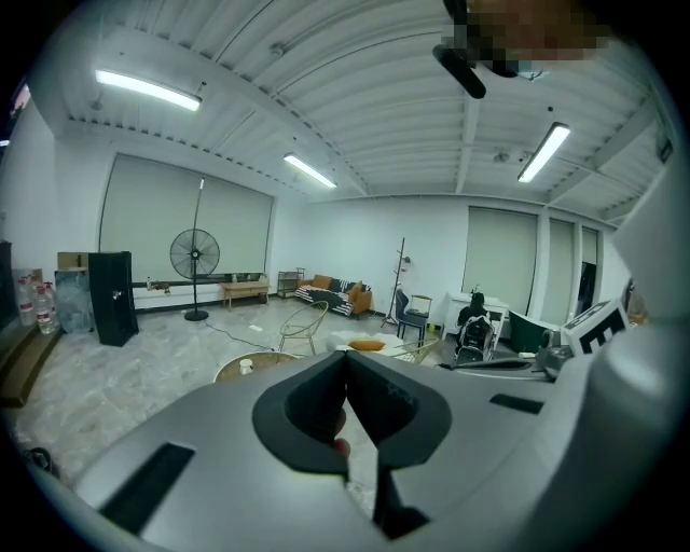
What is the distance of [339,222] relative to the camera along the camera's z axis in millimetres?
4084

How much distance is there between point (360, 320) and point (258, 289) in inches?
86.34

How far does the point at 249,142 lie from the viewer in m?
1.977

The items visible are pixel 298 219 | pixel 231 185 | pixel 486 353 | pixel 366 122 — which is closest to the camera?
pixel 486 353

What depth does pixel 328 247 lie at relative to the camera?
4245mm

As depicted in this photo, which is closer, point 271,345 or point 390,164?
point 271,345

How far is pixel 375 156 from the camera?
2.302 m

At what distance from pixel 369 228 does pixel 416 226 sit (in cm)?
106.7

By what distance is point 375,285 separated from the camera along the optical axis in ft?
11.904

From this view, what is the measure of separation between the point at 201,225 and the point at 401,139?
146.45 inches

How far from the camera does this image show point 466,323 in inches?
61.62

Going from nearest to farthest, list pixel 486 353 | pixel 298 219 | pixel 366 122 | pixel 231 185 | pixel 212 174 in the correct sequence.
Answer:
1. pixel 486 353
2. pixel 366 122
3. pixel 212 174
4. pixel 231 185
5. pixel 298 219

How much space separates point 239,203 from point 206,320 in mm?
2531

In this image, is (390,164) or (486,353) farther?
(390,164)

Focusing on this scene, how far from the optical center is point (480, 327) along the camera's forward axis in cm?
145.7

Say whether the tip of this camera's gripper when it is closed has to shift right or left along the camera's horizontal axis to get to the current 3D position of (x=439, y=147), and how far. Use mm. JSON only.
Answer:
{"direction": "right", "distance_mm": 1316}

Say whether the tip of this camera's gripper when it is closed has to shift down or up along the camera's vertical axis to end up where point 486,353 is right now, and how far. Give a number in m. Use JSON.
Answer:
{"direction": "down", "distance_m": 0.812}

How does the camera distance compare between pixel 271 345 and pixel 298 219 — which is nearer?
pixel 271 345

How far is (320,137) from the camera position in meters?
1.936

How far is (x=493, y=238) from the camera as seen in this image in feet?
8.082

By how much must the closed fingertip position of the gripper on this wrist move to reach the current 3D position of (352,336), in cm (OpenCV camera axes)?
(10.5, 81.3, 199.2)

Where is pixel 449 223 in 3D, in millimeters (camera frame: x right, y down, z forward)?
(2111, -984, 2860)

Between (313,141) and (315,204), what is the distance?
2.646 metres

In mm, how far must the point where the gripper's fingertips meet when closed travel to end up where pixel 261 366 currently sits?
1233

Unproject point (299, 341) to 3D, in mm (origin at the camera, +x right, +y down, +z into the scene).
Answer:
(-616, 953, 2118)

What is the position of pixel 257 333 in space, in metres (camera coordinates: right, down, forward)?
(-1.243, 0.880, 2.103)

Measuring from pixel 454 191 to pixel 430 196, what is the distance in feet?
1.655
